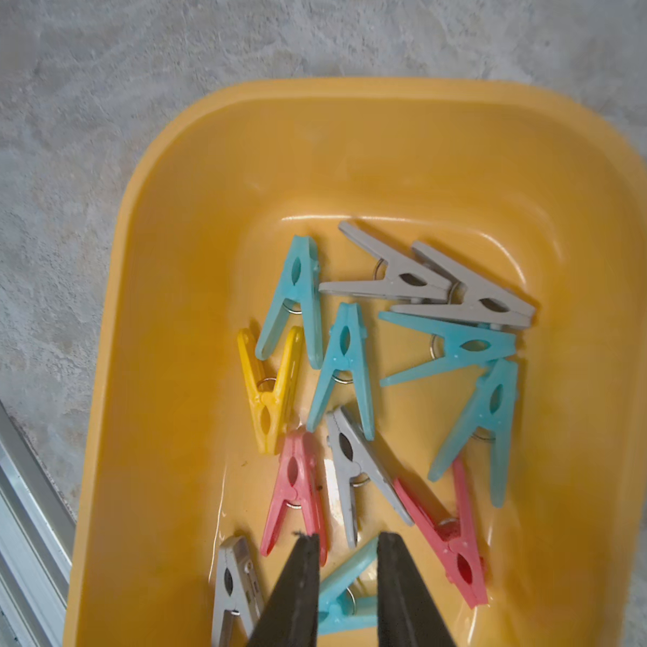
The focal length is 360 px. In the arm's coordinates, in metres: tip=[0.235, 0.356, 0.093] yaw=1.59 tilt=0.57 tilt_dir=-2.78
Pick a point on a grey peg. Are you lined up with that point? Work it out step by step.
Grey peg: at (239, 596)
Where the gripper would land: (379, 480)
Offset right in the picture ≈ -0.064 m
Offset up in the picture ≈ -0.054 m
Picture right, in the arm's axes = (cos(yaw), sin(yaw)) = (cos(1.59), sin(1.59)) = (-0.019, 1.000)
Picture up, in the arm's axes = (-sin(yaw), cos(yaw)) = (-1.000, -0.019)
Move = offset right · picture right + offset up · picture up = -0.064 · (-0.019, 1.000) + (-0.054) · (-1.000, -0.019) = (0.055, -0.063) m
Target = tip + move = (0.235, 0.356) + (0.055, -0.063) = (0.290, 0.293) m
Length of the move = √(0.055² + (-0.063)²) = 0.084 m
Lined up (within 0.02 m)? 0.084 ≥ 0.02, so no
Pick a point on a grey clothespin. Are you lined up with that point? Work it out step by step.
Grey clothespin: at (354, 459)
Where the gripper would land: (379, 480)
Offset right in the picture ≈ -0.011 m
Offset up in the picture ≈ 0.007 m
Picture right, in the arm's axes = (cos(yaw), sin(yaw)) = (cos(1.59), sin(1.59)) = (-0.019, 1.000)
Picture up, in the arm's axes = (-sin(yaw), cos(yaw)) = (-1.000, -0.019)
Move = offset right · picture right + offset up · picture up = -0.011 · (-0.019, 1.000) + 0.007 · (-1.000, -0.019) = (-0.007, -0.011) m
Target = tip + move = (0.235, 0.356) + (-0.007, -0.011) = (0.228, 0.345) m
Length of the move = √((-0.007)² + (-0.011)²) = 0.013 m
Lined up (within 0.02 m)? 0.013 < 0.02, so yes
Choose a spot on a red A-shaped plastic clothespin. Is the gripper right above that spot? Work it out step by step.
Red A-shaped plastic clothespin: at (451, 535)
Where the gripper would land: (379, 480)
Offset right in the picture ≈ 0.030 m
Offset up in the picture ≈ -0.021 m
Picture right, in the arm's axes = (cos(yaw), sin(yaw)) = (cos(1.59), sin(1.59)) = (-0.019, 1.000)
Picture up, in the arm's axes = (-sin(yaw), cos(yaw)) = (-1.000, -0.019)
Move = offset right · picture right + offset up · picture up = 0.030 · (-0.019, 1.000) + (-0.021) · (-1.000, -0.019) = (0.020, 0.030) m
Target = tip + move = (0.235, 0.356) + (0.020, 0.030) = (0.255, 0.386) m
Length of the move = √(0.020² + 0.030²) = 0.036 m
Lined up (within 0.02 m)? 0.036 ≥ 0.02, so no
